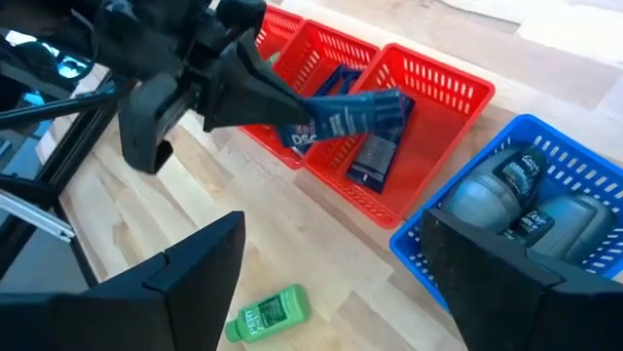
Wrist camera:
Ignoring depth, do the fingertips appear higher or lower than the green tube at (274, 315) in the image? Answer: higher
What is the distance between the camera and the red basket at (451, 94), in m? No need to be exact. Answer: ~0.31 m
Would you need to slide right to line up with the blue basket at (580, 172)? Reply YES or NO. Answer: YES
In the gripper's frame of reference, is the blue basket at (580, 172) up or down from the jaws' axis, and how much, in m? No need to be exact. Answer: down 0.03 m
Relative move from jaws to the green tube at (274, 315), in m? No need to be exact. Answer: left 0.05 m; down 0.19 m; forward 0.16 m
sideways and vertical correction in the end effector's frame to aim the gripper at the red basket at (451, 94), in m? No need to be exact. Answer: right 0.13 m; up 0.02 m
